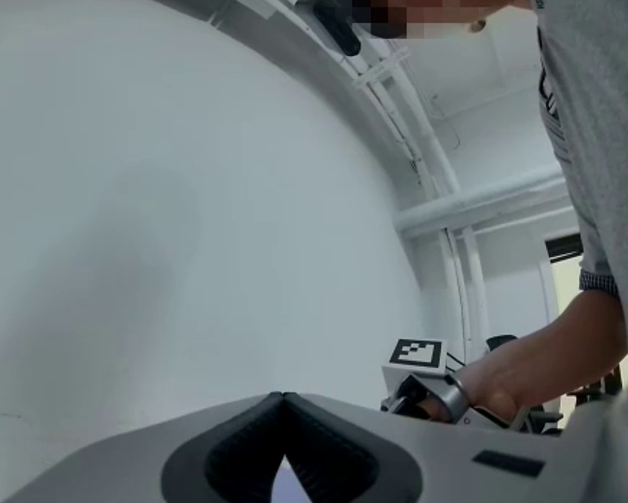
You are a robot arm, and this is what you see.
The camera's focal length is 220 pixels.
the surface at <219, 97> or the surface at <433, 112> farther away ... surface at <433, 112>
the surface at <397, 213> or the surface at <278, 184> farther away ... surface at <397, 213>
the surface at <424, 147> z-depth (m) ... 1.9
